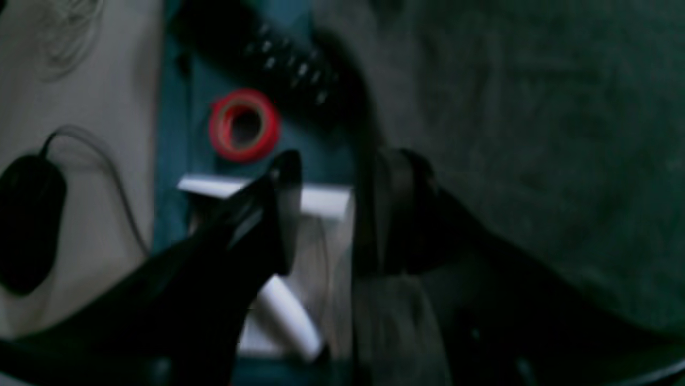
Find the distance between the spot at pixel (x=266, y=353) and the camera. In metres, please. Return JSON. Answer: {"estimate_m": 0.196}
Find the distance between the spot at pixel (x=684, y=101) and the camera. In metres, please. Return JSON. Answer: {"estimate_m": 0.179}
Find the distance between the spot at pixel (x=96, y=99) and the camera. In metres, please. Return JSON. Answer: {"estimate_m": 0.247}
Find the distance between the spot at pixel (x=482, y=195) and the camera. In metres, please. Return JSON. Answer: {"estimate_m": 0.191}
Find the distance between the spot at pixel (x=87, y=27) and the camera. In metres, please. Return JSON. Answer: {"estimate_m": 0.258}
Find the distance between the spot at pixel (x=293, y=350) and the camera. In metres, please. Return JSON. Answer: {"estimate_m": 0.193}
